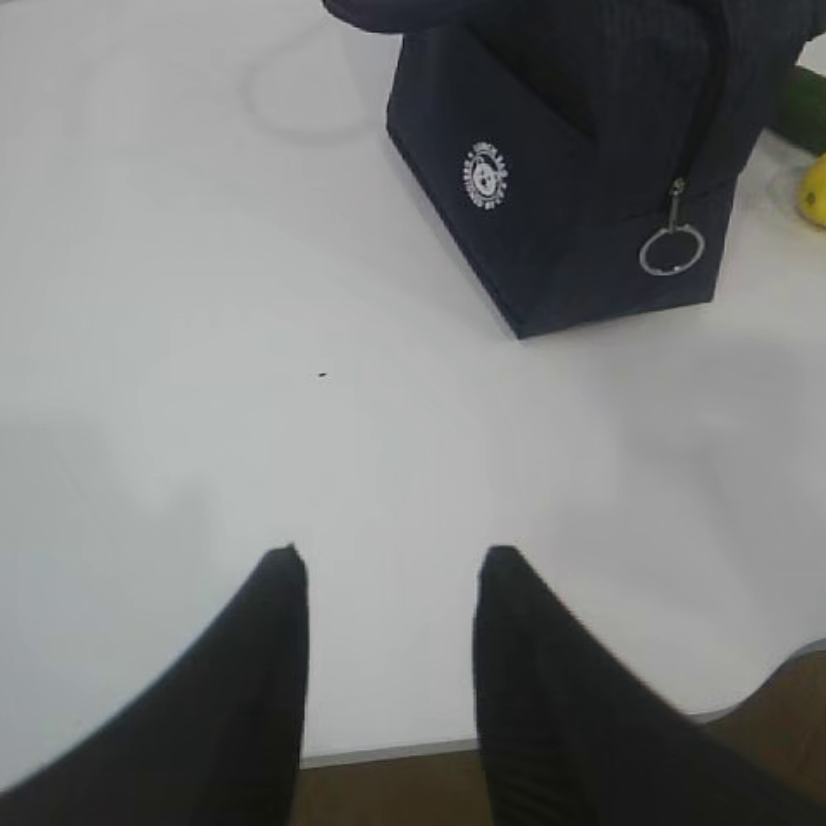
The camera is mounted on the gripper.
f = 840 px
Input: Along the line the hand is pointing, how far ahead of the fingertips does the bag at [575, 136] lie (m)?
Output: Roughly 0.294 m.
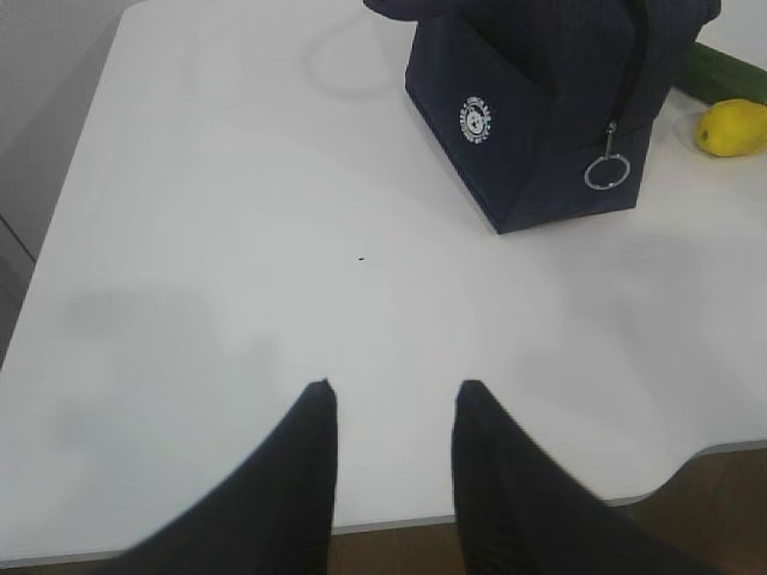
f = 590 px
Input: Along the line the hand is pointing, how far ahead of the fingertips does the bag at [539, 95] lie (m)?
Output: Roughly 0.291 m.
